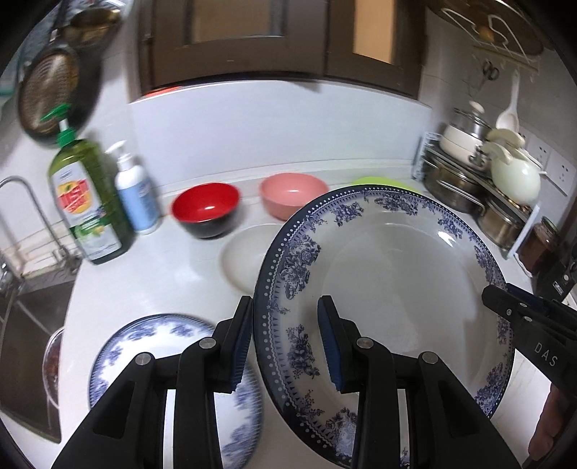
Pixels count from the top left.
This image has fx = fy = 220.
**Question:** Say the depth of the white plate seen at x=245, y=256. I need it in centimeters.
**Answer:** 30.8 cm

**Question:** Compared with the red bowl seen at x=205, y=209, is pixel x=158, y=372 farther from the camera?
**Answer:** no

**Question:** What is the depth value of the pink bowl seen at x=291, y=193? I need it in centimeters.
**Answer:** 44.4 cm

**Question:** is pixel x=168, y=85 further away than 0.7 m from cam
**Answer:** no

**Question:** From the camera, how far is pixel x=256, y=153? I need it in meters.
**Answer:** 0.425 m

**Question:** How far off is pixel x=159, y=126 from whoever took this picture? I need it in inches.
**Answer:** 12.3 in

